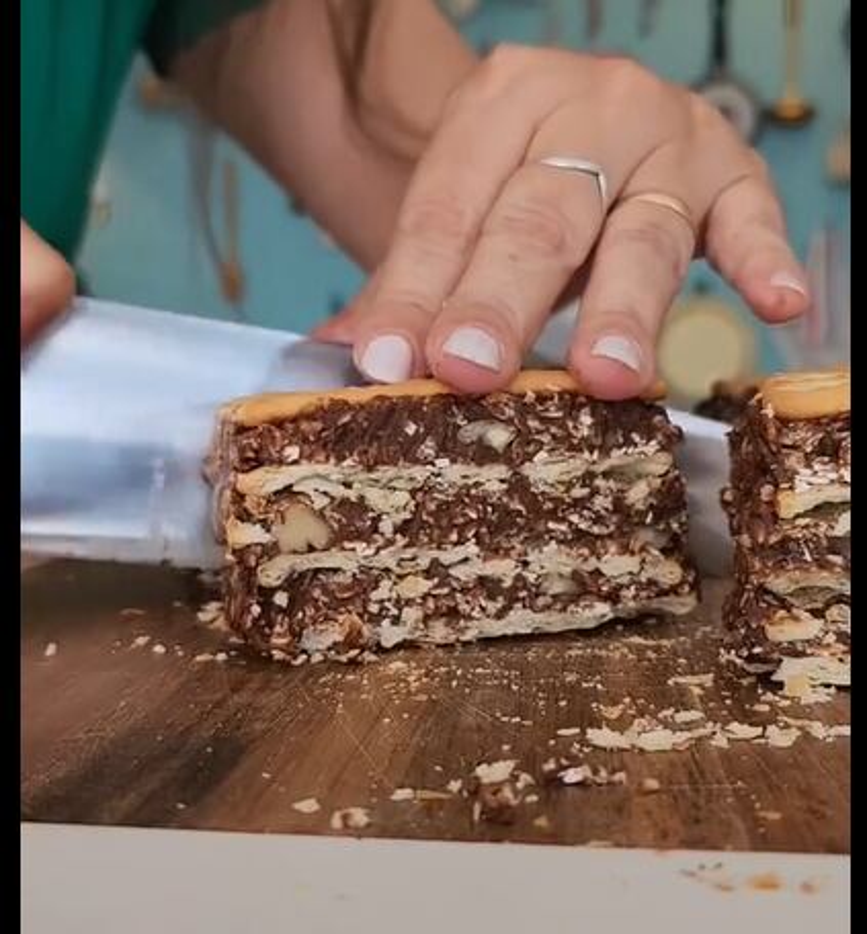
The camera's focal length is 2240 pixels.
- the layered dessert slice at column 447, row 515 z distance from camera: 51.8 centimetres
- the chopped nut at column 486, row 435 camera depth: 51.6 centimetres
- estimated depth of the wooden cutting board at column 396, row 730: 45.9 centimetres
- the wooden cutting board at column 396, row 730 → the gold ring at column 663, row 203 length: 15.8 centimetres
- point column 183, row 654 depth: 51.2 centimetres
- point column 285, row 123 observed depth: 57.6 centimetres
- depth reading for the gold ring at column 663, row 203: 54.3 centimetres
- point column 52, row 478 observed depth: 52.7 centimetres
